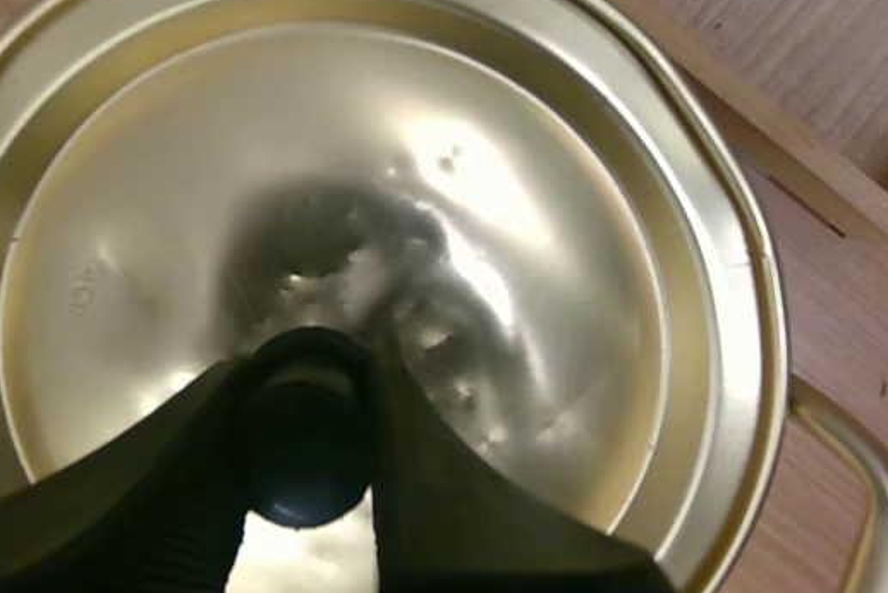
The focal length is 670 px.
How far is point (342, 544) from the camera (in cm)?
13.7
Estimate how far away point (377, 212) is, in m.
0.128
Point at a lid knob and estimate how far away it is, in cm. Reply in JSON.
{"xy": [311, 451], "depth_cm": 10.4}
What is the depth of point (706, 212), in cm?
11.8
